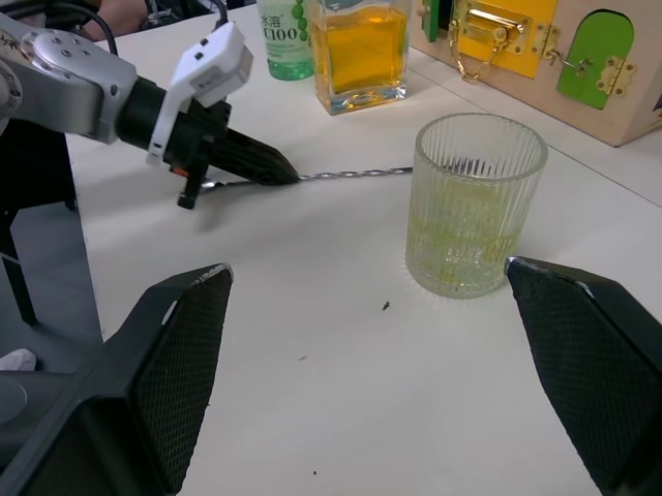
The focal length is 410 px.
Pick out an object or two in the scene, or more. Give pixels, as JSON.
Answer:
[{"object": "glass", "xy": [470, 206]}]

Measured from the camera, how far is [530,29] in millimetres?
378

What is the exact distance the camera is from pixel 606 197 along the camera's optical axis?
314 millimetres

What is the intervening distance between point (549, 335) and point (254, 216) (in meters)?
0.263

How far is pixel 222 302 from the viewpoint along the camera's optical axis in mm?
94

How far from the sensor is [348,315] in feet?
0.834

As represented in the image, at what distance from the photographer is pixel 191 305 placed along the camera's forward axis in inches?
2.95

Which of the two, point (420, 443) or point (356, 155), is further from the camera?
point (356, 155)

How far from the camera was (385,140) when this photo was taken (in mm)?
391

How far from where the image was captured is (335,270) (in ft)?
0.918

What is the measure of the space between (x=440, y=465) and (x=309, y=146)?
290 mm

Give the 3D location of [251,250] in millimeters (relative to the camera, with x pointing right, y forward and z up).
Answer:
(-57, 296, -4)

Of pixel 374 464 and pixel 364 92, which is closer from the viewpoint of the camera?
pixel 374 464

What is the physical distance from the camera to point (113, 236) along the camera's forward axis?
12.34 inches

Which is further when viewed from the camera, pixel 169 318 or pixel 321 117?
pixel 321 117

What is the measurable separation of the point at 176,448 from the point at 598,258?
0.961ft

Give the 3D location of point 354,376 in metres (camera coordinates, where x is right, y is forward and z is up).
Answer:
(0.013, 0.226, -0.073)

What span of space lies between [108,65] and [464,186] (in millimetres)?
246
